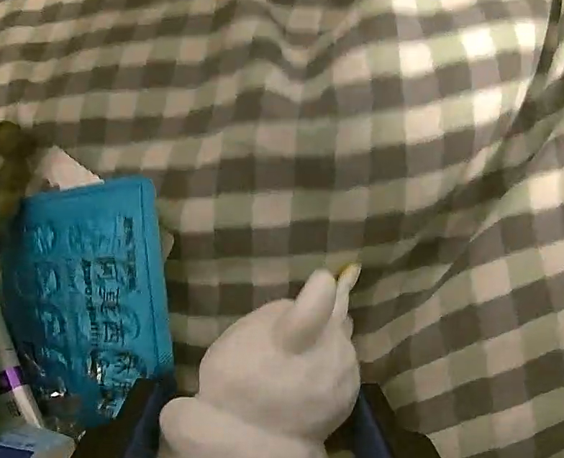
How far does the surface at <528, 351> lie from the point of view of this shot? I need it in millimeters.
Looks like 106 millimeters.
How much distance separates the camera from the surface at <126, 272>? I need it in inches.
Looks like 4.8 inches.
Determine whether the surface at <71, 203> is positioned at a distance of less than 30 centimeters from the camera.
yes
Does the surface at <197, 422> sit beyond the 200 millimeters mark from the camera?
no
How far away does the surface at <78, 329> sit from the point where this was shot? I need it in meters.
0.122 meters, roughly.
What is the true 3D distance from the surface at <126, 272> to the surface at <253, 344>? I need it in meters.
~0.047 meters
